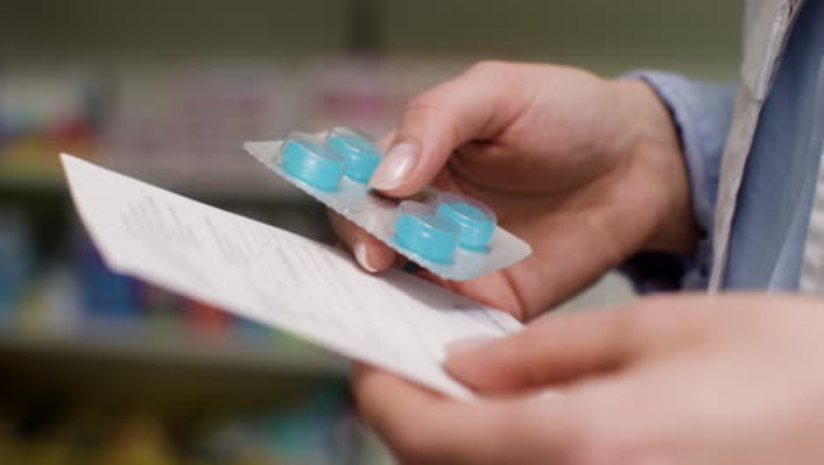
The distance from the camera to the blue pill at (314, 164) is 36.6 cm.
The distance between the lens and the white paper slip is 31.7 cm.
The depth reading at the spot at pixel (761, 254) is 38.2 cm.
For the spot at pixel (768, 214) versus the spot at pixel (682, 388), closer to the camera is the spot at pixel (682, 388).
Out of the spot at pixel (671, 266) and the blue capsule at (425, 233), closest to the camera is the blue capsule at (425, 233).
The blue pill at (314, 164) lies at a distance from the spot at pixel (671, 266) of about 17.3 cm.
